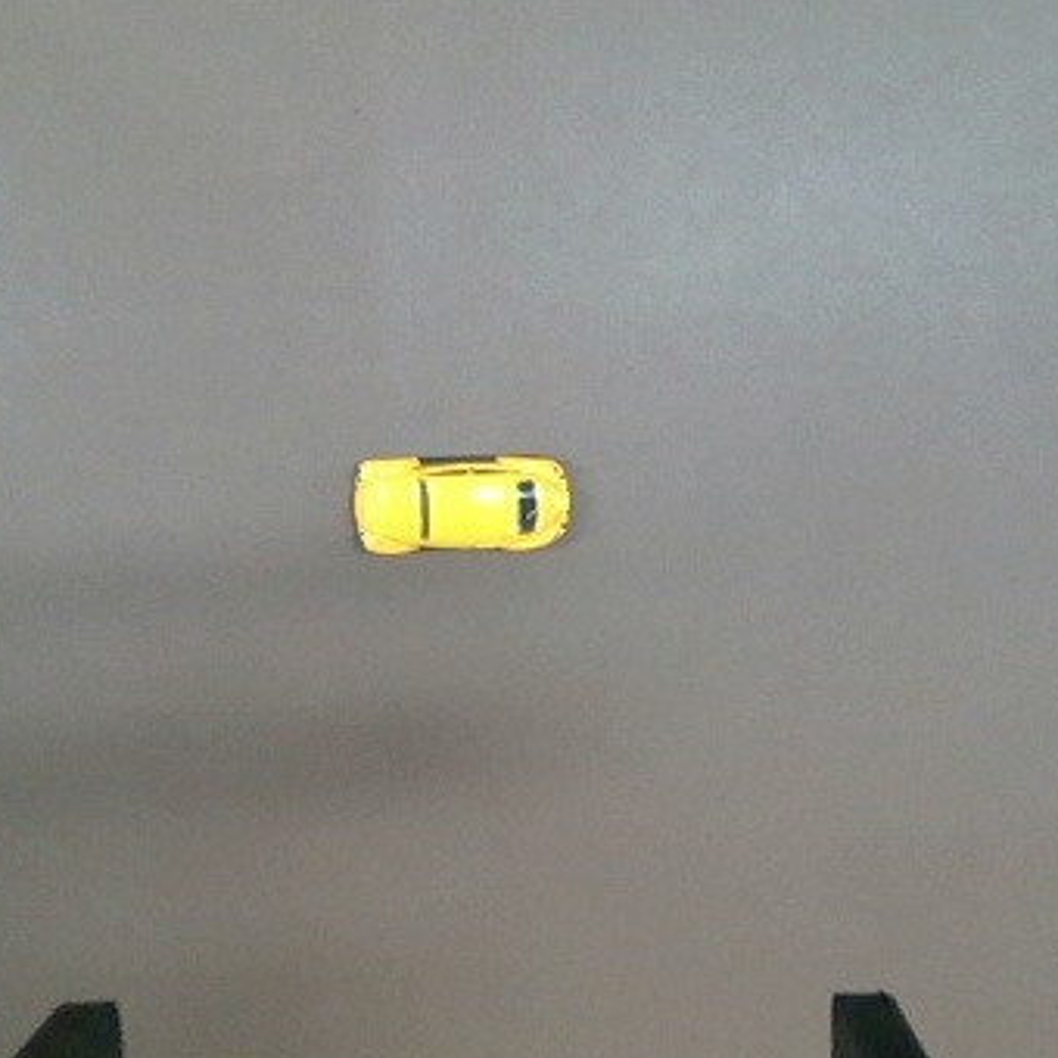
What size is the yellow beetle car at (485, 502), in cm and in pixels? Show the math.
Physical size ≈ 10.3 cm
Endpoints: (355, 506), (567, 501)
Apparent size = √((567 − 355)² + (506 − 501)²) = 212 px
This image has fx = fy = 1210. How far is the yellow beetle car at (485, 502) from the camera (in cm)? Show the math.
Distance = focal length × physical size / apparent size = 1210 × 10.3 / 212 = 58.8 cm
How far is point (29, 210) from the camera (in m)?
0.586
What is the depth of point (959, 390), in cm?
59.5
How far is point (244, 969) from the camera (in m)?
0.657
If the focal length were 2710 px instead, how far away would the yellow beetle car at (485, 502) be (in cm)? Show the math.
Distance = focal length × physical size / apparent size = 2710 × 10.3 / 212 = 131.7 cm
